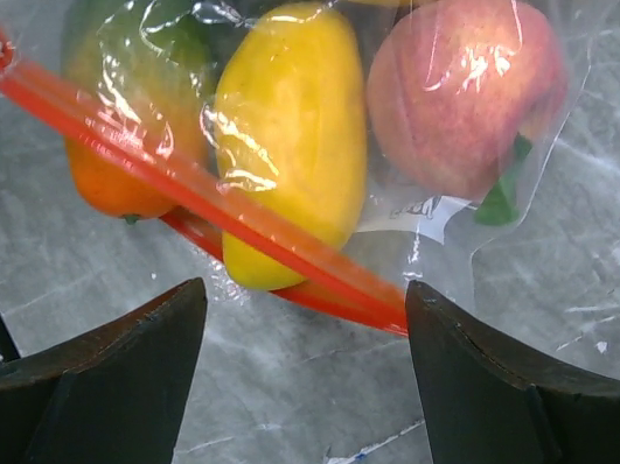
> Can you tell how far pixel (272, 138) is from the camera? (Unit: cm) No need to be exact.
16 cm
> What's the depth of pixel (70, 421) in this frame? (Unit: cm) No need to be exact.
7 cm
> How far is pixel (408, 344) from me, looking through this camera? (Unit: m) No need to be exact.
0.22 m
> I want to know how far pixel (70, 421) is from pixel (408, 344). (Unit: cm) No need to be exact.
17 cm
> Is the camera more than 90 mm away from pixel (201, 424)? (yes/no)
yes
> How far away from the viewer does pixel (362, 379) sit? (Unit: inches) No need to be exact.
9 in
